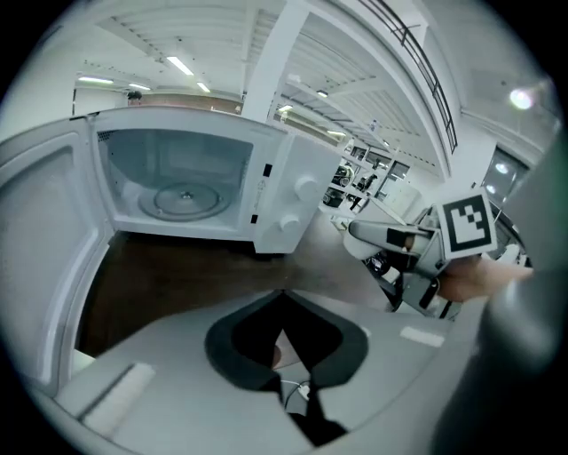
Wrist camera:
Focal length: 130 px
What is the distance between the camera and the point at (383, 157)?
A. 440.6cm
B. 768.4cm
A. 440.6cm
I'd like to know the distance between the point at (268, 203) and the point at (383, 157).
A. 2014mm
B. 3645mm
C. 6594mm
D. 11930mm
C. 6594mm
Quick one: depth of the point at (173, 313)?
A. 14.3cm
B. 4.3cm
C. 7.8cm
A. 14.3cm
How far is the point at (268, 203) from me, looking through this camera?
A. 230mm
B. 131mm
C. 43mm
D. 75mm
A. 230mm
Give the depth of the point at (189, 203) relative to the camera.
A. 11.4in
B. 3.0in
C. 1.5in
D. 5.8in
A. 11.4in
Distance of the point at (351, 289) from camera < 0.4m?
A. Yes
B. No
A. Yes
